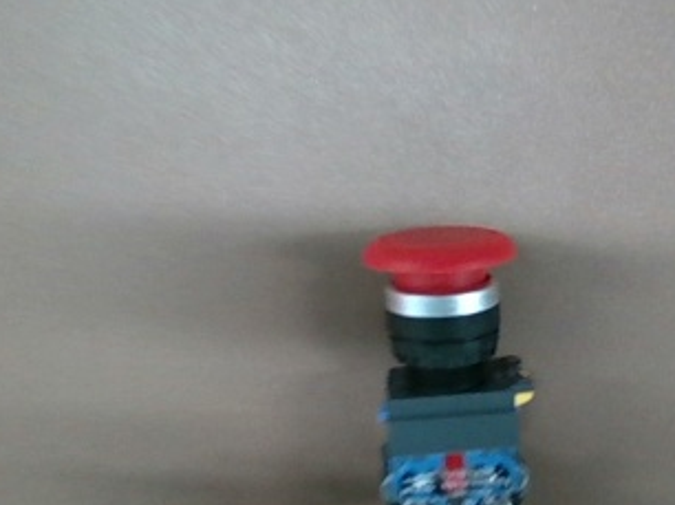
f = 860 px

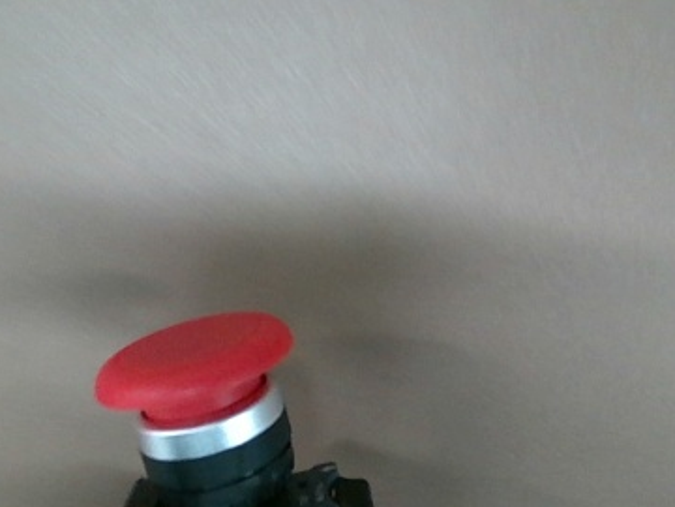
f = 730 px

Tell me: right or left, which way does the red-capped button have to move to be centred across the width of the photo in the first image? Left.
